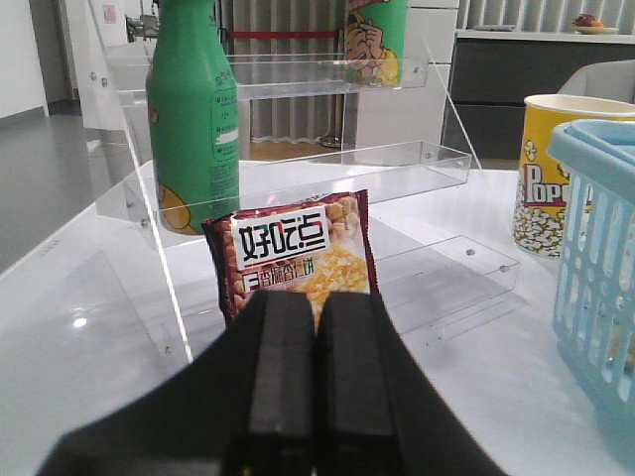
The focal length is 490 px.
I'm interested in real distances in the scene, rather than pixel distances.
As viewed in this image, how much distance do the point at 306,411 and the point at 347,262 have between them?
1.058 feet

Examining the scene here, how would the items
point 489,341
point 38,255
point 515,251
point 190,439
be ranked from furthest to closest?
point 515,251 → point 38,255 → point 489,341 → point 190,439

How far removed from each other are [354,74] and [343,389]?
467 millimetres

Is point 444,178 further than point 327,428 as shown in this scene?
Yes

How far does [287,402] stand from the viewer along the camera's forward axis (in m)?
0.076

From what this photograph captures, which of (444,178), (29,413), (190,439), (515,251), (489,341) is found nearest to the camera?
(190,439)

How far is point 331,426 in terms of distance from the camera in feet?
0.231

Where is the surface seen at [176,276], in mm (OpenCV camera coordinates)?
(-152, 64, 522)

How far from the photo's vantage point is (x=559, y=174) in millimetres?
546

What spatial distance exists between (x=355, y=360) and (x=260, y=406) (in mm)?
20

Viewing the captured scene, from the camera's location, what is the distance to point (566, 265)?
1.301 feet

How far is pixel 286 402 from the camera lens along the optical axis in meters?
0.076

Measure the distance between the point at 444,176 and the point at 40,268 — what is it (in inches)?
17.45

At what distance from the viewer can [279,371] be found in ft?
0.274

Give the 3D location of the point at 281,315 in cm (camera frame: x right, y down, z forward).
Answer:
(-0.8, 2.1, 10.3)

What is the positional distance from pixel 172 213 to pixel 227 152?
6.3cm

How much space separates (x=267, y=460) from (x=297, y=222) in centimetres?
30.0

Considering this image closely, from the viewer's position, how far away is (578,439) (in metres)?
0.333

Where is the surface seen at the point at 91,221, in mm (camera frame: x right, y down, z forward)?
(-299, 7, 646)

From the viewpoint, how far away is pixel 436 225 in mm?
670

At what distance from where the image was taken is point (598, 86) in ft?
5.256

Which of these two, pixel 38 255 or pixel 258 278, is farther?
pixel 38 255

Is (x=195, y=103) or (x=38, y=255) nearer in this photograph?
(x=195, y=103)
